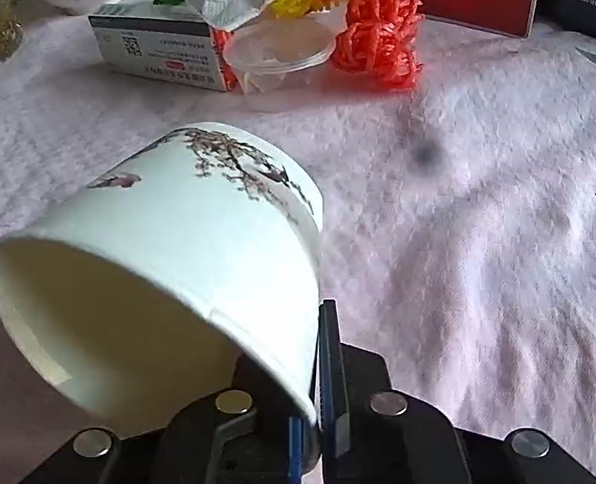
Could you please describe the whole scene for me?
A black gripper is at the bottom of the view, with a white cup decorated with a branch design tipped at an angle beside its jaws. The surface is covered with a wrinkled, pale pinkish cloth. Behind the cup are a printed box, a clear plastic container, a bundle of red stringy material and a few other items.
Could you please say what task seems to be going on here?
The gripper appears to be picking up or handling a white cup by its rim.
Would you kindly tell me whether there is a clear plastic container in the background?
Yes, a clear plastic container is visible in the background.
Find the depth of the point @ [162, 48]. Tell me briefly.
About 9.2 inches from the camera.
